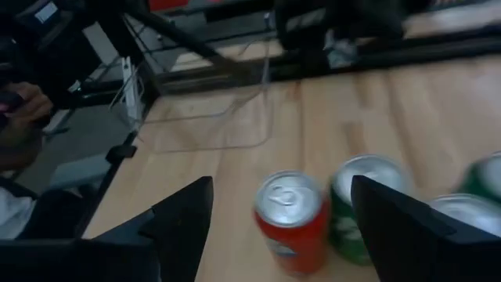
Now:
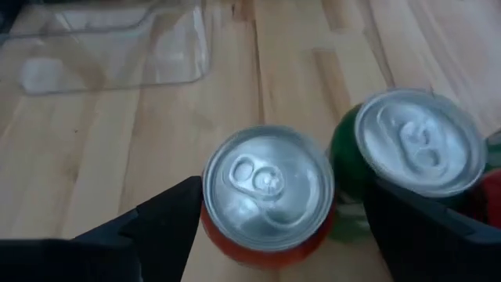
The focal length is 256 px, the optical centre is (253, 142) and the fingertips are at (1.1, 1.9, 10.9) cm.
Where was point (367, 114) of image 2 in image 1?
[346, 165]
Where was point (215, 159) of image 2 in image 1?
[262, 187]
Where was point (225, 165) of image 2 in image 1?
[268, 190]
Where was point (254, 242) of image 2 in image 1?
[280, 224]
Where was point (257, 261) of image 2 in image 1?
[283, 236]
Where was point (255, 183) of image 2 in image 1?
[282, 198]
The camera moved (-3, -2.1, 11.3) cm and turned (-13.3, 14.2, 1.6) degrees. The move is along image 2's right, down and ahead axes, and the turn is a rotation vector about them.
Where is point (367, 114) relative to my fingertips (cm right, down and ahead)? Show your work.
In image 1: (346, 165)
Lens distortion: small
With the camera's turn undone = (346, 165) rotated by (13.3, -14.2, -1.6) degrees = (279, 104)
Parallax in x = 279 - 367 = -88 px
Pixels from centre = 279 - 253 = 26 px
Depth = (focal length × move right - pixels from centre × move ahead) / parallax = (256 × (-3) - 26 × 11.3) / (-88) = (-768 - 293.8) / (-88) = -1061.8 / (-88) = 12.1 cm
Right of the camera = (x - centre x) × depth / focal length = (367 - 253) × 12.1 / 256 = 5.4 cm
Down from the camera = (y - centre y) × depth / focal length = (114 - 142) × 12.1 / 256 = -1.3 cm
Offset = (right, down, depth) - fingertips = (5.4, -1.3, 12.1) - (1.1, 1.9, 10.9) = (4.3, -3.2, 1.2) cm
Between the fingers? no
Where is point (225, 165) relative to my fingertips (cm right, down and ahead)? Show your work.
In image 1: (268, 190)
Lens distortion: small
With the camera's turn undone = (268, 190) rotated by (13.3, -14.2, -1.6) degrees = (204, 130)
Parallax in y = 130 - 165 = -35 px
Pixels from centre = 130 - 142 = -12 px
Depth = (focal length × move down - pixels from centre × move ahead) / parallax = (256 × (-2.1) - (-12) × 11.3) / (-35) = (-537.6 - (-135.6)) / (-35) = -402 / (-35) = 11.5 cm
Right of the camera = (x - centre x) × depth / focal length = (225 - 253) × 11.5 / 256 = -1.3 cm
Down from the camera = (y - centre y) × depth / focal length = (165 - 142) × 11.5 / 256 = 1.0 cm
Offset = (right, down, depth) - fingertips = (-1.3, 1.0, 11.5) - (1.1, 1.9, 10.9) = (-2.4, -0.9, 0.6) cm
Between the fingers? maybe
